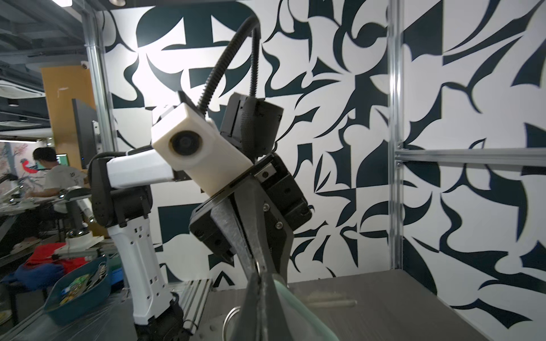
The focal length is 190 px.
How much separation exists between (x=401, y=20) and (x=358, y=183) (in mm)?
545

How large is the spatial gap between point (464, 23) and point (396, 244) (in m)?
0.666

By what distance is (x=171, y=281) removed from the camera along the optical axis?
2.445ft

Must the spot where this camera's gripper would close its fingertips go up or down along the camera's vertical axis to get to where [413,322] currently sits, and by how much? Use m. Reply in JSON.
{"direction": "down", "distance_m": 0.320}

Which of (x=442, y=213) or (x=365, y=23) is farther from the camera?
(x=365, y=23)

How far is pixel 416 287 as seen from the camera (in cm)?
61.4

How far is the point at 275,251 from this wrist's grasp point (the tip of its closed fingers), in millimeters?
61

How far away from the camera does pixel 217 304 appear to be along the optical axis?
62.6cm

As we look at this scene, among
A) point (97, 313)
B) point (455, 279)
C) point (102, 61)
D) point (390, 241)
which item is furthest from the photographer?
point (390, 241)

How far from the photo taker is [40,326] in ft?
1.923

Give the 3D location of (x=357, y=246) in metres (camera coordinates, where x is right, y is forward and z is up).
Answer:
(0.388, 0.763, -0.278)

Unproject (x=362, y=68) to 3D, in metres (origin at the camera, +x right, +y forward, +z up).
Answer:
(0.372, 0.695, 0.354)

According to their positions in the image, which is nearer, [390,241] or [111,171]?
[111,171]

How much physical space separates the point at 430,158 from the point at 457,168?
64mm

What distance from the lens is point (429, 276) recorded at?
2.047 feet

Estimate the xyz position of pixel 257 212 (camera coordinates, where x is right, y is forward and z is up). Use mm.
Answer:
(-3, 138, -27)

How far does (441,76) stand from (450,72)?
22 millimetres

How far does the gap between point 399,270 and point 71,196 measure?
4.023 ft

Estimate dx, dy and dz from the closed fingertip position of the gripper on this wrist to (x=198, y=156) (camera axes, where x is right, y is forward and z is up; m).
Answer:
(-0.043, 0.042, 0.061)

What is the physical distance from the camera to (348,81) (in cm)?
69.8

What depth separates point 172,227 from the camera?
0.725 meters

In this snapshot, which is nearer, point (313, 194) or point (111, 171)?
point (111, 171)

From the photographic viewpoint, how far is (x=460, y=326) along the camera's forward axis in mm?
482

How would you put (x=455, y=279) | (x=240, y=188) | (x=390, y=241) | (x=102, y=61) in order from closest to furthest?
(x=240, y=188) → (x=455, y=279) → (x=102, y=61) → (x=390, y=241)

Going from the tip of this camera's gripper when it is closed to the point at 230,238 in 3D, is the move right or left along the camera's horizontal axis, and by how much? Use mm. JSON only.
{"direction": "left", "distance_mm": 20}

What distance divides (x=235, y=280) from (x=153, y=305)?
1.309ft

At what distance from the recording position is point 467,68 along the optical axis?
47.1 cm
